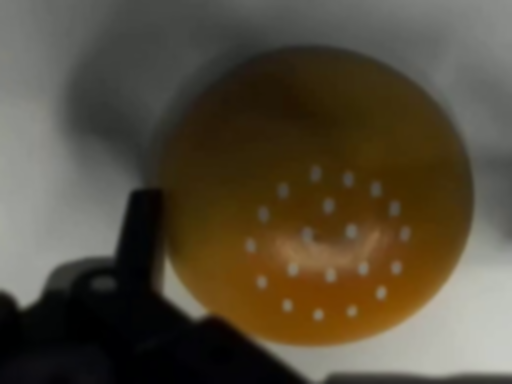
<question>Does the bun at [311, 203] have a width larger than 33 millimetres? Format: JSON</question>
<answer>{"answer": true}</answer>
